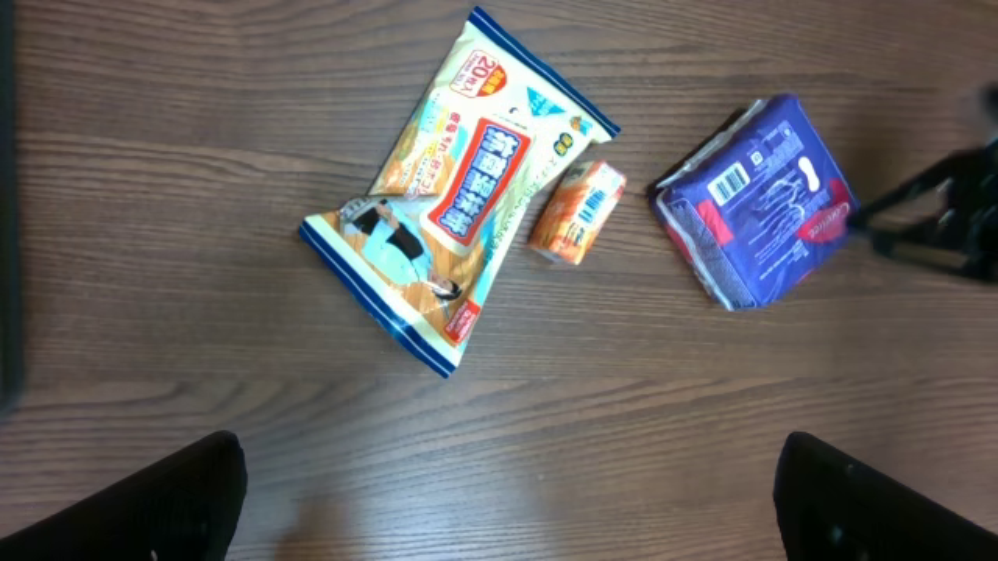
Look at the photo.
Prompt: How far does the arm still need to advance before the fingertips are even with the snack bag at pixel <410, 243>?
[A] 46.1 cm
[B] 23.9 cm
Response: B

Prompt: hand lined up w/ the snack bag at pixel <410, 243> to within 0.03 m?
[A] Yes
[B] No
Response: B

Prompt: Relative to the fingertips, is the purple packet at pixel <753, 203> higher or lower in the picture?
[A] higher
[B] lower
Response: A

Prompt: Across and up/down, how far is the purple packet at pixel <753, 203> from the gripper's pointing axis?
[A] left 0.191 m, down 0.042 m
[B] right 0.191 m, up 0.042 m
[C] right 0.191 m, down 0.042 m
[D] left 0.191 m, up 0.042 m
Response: C

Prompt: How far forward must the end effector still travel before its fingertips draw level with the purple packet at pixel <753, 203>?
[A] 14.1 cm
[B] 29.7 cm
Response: B

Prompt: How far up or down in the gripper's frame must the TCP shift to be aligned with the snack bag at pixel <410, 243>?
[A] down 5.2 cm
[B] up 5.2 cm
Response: A

